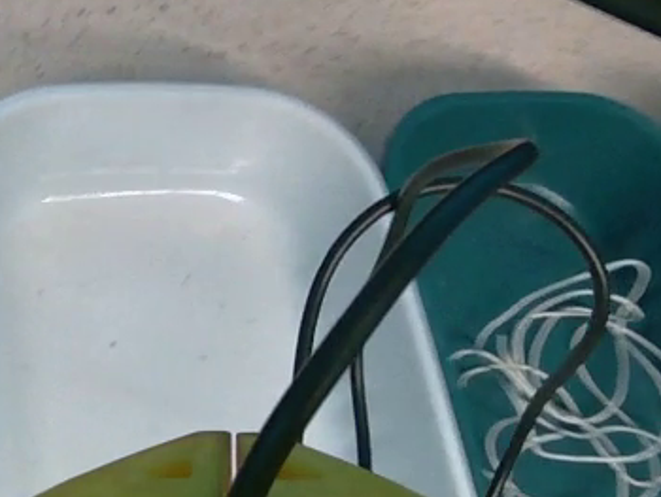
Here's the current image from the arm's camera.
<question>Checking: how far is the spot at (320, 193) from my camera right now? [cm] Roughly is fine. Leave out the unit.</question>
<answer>30</answer>
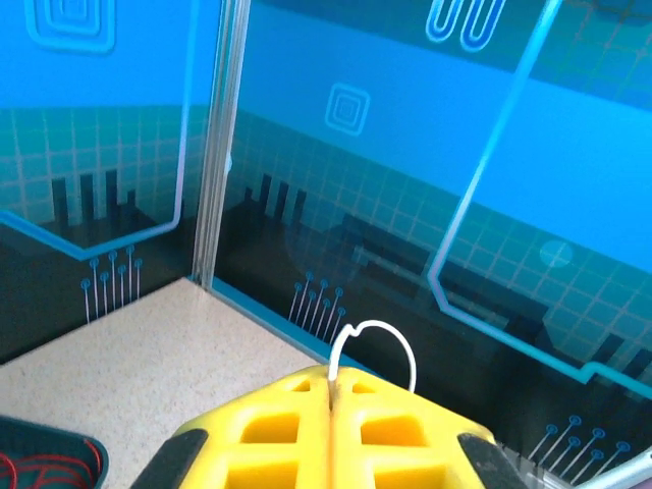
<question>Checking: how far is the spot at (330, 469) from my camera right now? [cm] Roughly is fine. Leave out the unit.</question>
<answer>6</answer>
